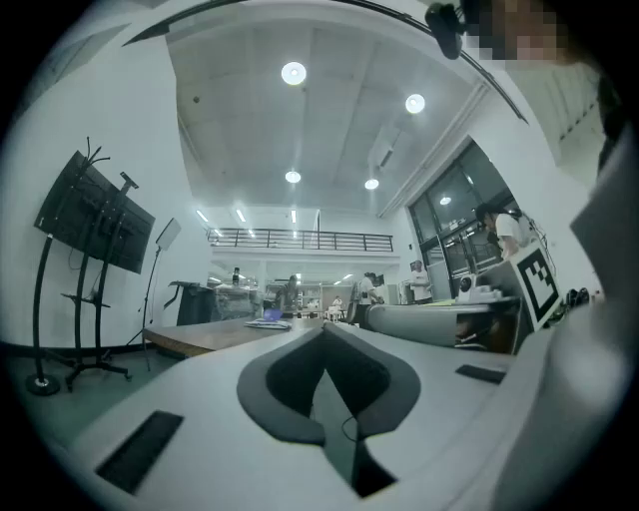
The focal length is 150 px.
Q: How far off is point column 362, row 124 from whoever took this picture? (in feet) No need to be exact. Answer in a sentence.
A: Point column 362, row 124 appears at a camera distance of 11 feet.
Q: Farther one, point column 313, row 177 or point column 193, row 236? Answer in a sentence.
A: Of point column 313, row 177 and point column 193, row 236, the one sitting further away is point column 313, row 177.
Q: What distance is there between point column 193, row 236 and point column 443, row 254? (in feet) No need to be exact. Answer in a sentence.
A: The direct distance between point column 193, row 236 and point column 443, row 254 works out to 21 feet.
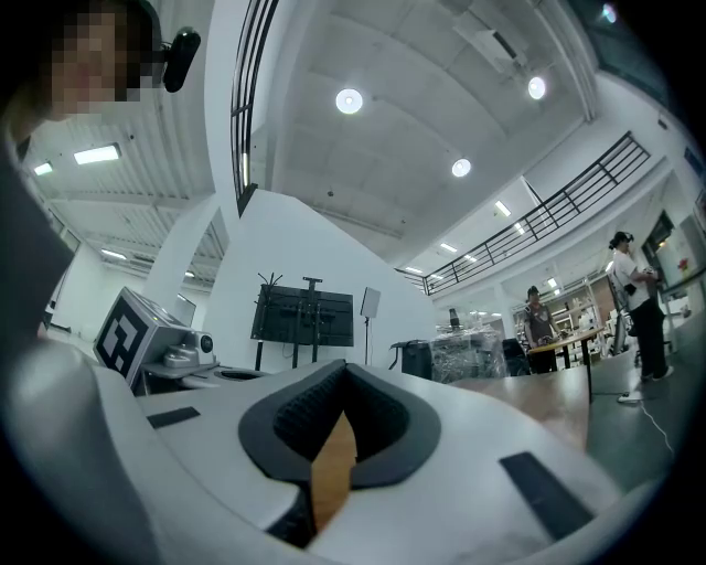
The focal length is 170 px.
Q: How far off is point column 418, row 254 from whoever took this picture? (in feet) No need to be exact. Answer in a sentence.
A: Point column 418, row 254 appears at a camera distance of 22 feet.
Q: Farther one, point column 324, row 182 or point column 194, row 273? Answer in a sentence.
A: Of point column 324, row 182 and point column 194, row 273, the one sitting further away is point column 324, row 182.
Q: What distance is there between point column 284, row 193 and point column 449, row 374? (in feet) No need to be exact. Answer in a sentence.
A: The direct distance between point column 284, row 193 and point column 449, row 374 works out to 20 feet.
